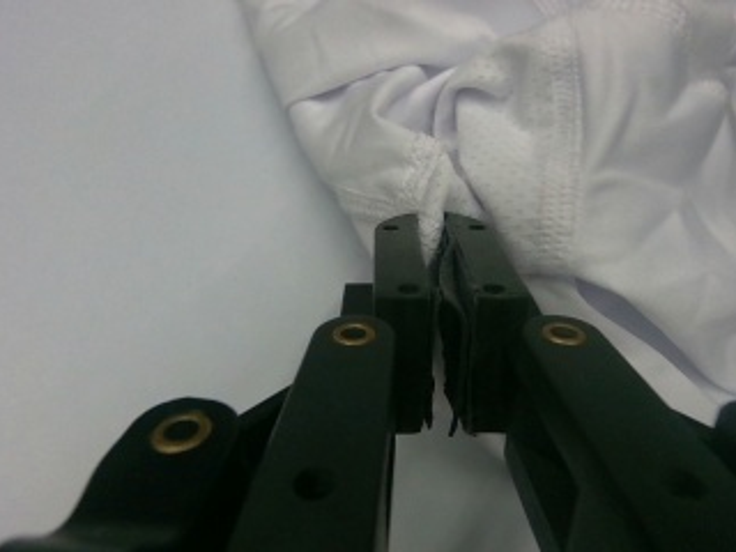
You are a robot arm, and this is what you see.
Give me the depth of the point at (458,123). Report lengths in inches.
4.1
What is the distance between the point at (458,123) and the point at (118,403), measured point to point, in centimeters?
10.2
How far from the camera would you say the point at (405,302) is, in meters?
0.080
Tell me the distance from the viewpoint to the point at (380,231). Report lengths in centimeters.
9.9
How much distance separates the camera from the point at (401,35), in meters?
0.127
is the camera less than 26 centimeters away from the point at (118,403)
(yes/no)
Yes.
